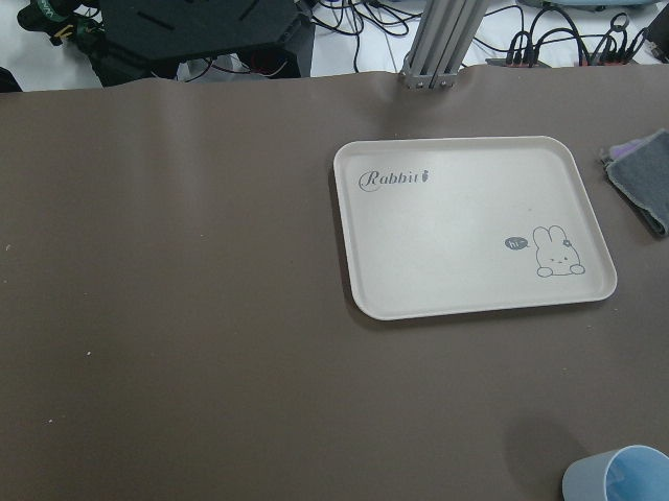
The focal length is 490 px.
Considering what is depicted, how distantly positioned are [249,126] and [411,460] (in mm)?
409

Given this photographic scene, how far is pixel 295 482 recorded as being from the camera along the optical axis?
1.426 feet

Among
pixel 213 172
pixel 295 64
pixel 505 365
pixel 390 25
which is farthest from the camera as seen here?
pixel 390 25

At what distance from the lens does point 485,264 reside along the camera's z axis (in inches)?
21.54

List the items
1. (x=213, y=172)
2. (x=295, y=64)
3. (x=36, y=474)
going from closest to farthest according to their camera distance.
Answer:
(x=36, y=474) → (x=213, y=172) → (x=295, y=64)

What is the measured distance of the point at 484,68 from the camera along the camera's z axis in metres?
0.671

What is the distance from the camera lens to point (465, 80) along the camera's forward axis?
658 millimetres

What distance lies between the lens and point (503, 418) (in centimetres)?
48.2

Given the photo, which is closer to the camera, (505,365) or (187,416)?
(187,416)

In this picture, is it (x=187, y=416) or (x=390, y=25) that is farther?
(x=390, y=25)

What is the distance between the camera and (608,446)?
483 millimetres

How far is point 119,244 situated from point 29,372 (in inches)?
5.67

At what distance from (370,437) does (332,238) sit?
21.0cm

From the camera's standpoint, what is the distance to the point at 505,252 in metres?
0.557

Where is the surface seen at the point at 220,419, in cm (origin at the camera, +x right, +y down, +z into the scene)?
(-10.6, 15.3, 44.8)

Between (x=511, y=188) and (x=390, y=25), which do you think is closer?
(x=511, y=188)

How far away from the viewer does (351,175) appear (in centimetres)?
57.2

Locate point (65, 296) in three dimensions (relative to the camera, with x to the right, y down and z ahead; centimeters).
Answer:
(-26.4, 4.3, 47.6)

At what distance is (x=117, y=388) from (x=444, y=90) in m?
0.525

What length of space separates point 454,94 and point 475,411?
403 millimetres

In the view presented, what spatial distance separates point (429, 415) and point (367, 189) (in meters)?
0.257

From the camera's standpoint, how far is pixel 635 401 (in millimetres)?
505

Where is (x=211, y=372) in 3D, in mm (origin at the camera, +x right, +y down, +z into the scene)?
(-118, 114, 464)
